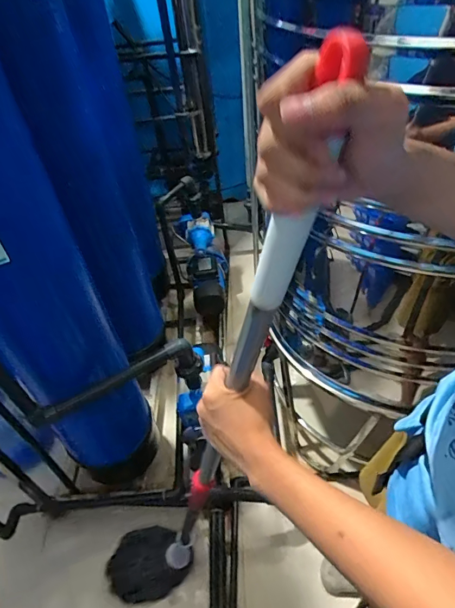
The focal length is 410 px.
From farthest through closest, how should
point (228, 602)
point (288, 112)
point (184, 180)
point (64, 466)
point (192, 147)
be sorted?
1. point (192, 147)
2. point (184, 180)
3. point (64, 466)
4. point (228, 602)
5. point (288, 112)

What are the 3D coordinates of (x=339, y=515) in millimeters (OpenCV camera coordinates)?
(91, 173, 332)

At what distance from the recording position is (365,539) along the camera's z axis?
1.032ft

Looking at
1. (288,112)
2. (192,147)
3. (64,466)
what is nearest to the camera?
(288,112)

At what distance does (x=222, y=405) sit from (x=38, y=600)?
42.48 inches

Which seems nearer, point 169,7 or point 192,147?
point 169,7

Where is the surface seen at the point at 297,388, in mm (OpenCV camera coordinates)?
(252, 303, 1466)

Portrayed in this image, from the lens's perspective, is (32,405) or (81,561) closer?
(32,405)

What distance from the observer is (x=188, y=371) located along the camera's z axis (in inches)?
38.97

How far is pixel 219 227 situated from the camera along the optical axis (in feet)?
6.217

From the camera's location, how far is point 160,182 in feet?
6.210

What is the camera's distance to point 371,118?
0.215 m

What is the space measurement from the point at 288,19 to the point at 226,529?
1198mm

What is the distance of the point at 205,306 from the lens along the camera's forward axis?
160.2cm

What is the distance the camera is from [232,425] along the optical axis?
1.386 ft

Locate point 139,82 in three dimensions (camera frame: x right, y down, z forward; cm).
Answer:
(-36.9, -92.5, 169.4)

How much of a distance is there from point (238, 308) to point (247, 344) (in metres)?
1.476

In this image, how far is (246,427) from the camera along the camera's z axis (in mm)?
418

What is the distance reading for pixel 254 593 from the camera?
106.2 cm

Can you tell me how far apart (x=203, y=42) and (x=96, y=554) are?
1.843 meters

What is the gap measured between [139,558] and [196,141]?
5.013 feet

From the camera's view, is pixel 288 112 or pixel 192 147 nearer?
pixel 288 112

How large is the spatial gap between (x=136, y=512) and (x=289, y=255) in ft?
4.141
